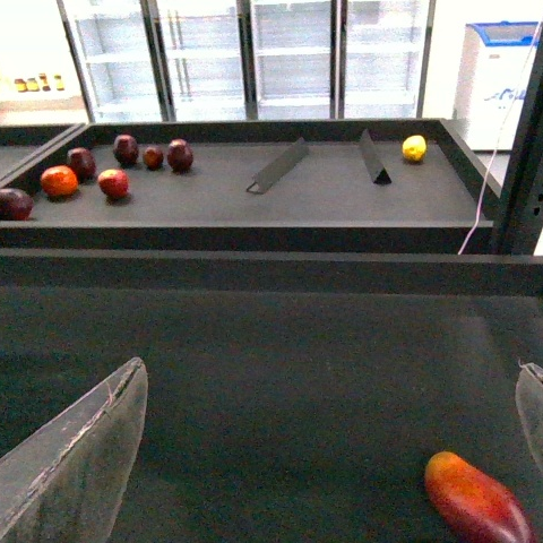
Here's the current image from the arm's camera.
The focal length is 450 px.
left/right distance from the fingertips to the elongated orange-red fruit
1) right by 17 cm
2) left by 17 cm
1
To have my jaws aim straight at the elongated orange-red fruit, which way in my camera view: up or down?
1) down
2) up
1
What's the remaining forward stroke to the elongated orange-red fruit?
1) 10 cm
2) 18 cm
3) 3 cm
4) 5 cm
2
